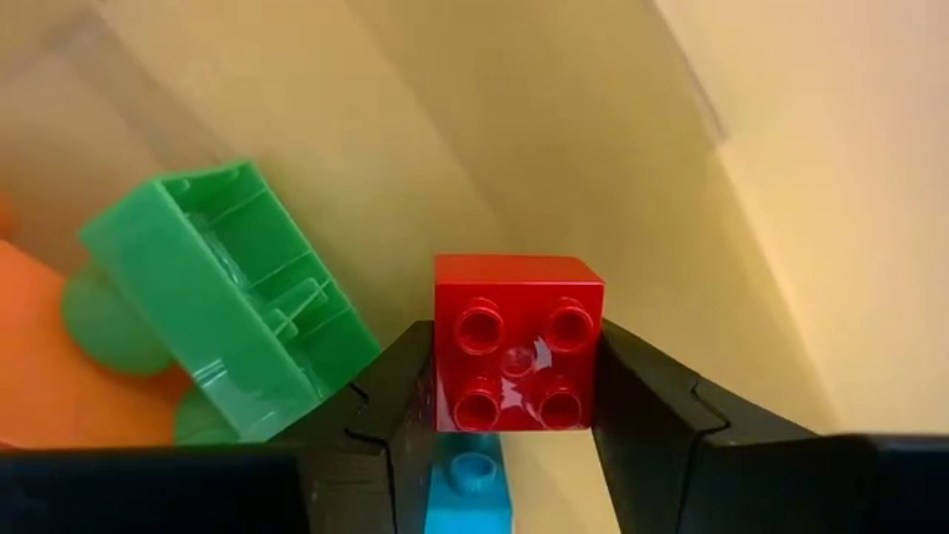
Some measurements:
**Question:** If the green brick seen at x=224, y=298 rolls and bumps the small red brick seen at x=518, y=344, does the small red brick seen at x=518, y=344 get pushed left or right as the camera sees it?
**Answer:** right

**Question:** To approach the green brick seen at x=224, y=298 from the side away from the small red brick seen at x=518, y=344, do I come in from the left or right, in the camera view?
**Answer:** left

